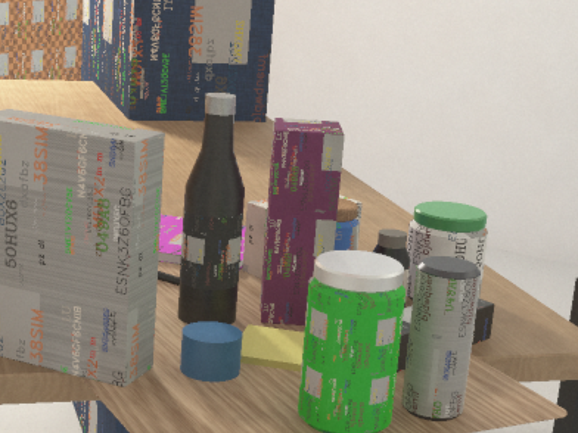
[INFO] distance from camera to the can at 440,338: 103.0 centimetres
[INFO] point 185,112 depth (from camera): 227.3 centimetres
[INFO] the box at 67,243 observed depth: 105.2 centimetres
[INFO] the box at 67,243 to the can at 440,338 straight line: 32.8 centimetres
[INFO] distance from camera to point 170,221: 155.2 centimetres
[INFO] point-to-point distance point 431,399–point 162,261: 47.5 centimetres
[INFO] more distant: point 429,398 or point 162,261: point 162,261
[INFO] depth at point 431,399: 104.4 centimetres
